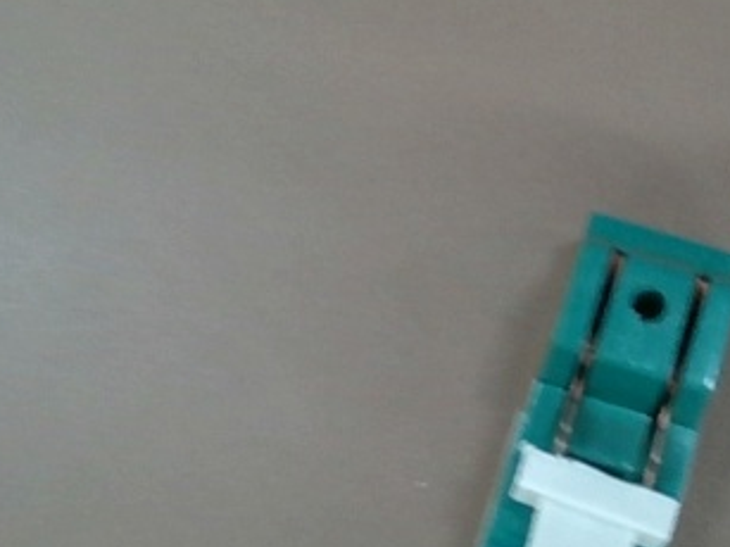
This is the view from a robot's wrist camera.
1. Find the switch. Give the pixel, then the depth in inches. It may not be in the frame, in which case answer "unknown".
(609,460), 8.6 in
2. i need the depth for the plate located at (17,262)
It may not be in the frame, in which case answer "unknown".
unknown
